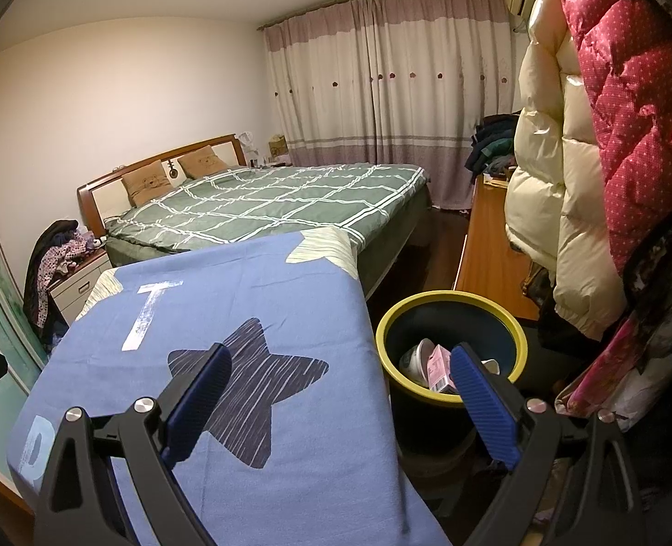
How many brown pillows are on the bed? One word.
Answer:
Two
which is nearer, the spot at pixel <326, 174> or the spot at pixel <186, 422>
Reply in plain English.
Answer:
Of the spot at pixel <326, 174> and the spot at pixel <186, 422>, the shallower in depth is the spot at pixel <186, 422>.
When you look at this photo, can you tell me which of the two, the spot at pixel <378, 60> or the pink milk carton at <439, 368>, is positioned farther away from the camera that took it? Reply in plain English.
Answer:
Of the spot at pixel <378, 60> and the pink milk carton at <439, 368>, the camera is farther from the spot at pixel <378, 60>.
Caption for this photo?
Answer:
A gripper reaches into a bedroom with a bed, a waste bin and hanging jackets.
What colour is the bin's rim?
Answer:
The bin's rim is yellow.
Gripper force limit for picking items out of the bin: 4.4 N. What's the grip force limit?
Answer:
4.4 N
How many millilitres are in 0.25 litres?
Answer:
There are 250 millilitres in 0.25 litres.
